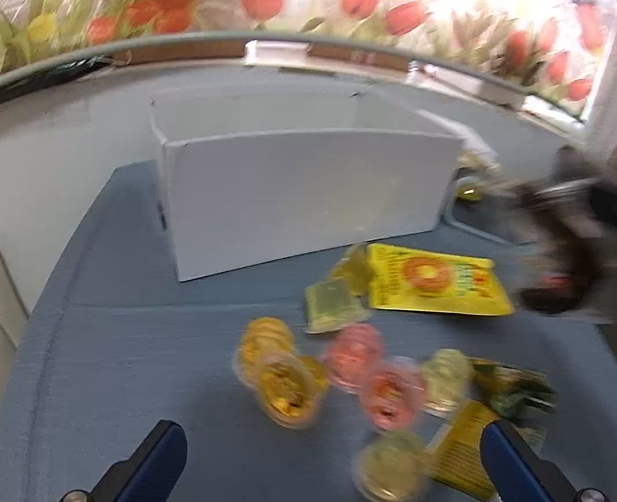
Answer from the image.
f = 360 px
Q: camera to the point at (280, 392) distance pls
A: 7.6 inches
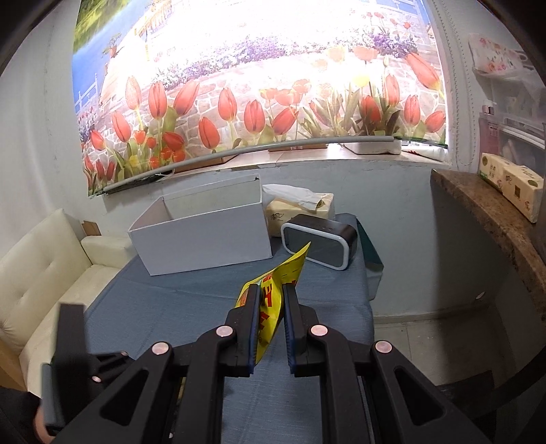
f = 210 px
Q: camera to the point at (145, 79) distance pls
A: 17.7 inches
